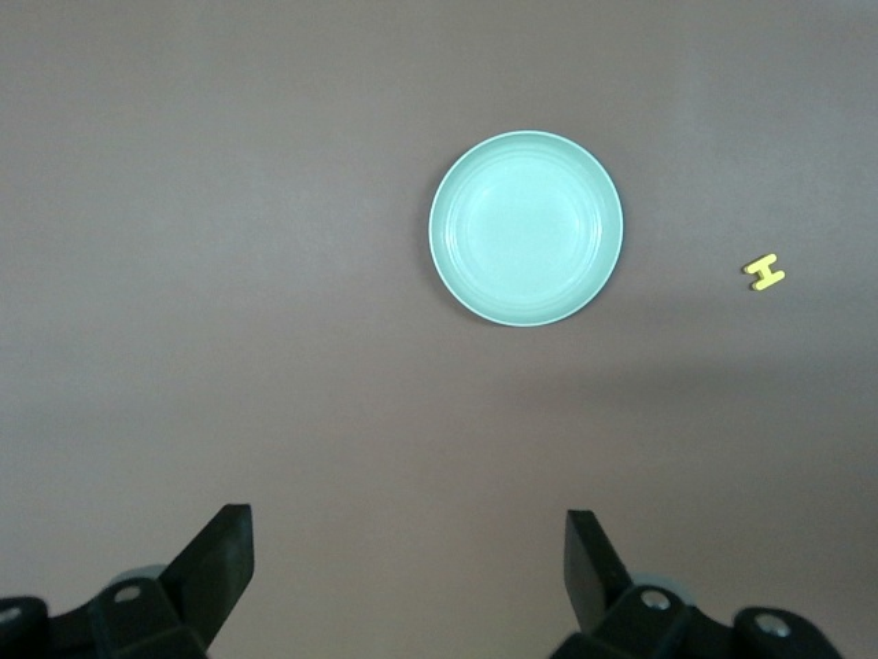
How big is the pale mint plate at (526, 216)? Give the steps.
True size ≈ 20.1 cm
Edges: (526, 131), (526, 326)
Size in the image = 326 - 131 = 195 px
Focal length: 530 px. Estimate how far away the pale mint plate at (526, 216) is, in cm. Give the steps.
Distance = focal length · true size / size in the image = 530 · 20.1 / 195 = 54.6 cm
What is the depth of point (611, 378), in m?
0.59
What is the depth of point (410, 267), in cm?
58.7
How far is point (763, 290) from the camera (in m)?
0.57
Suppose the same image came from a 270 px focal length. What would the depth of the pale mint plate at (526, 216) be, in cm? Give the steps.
Distance = focal length · true size / size in the image = 270 · 20.1 / 195 = 27.8 cm
